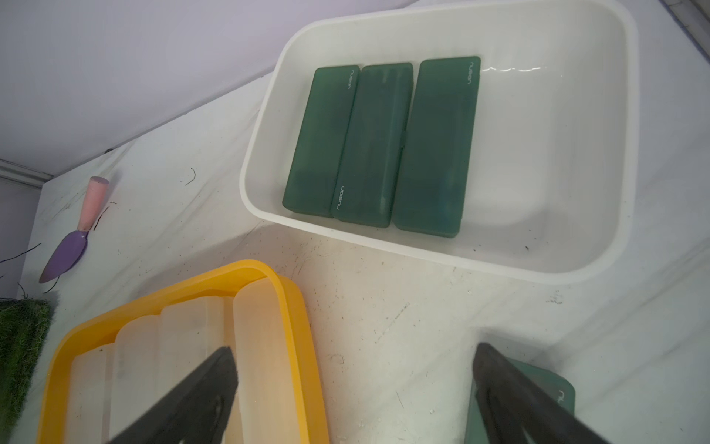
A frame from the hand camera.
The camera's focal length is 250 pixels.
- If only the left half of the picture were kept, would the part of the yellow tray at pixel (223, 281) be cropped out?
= no
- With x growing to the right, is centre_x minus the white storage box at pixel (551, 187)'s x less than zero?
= yes
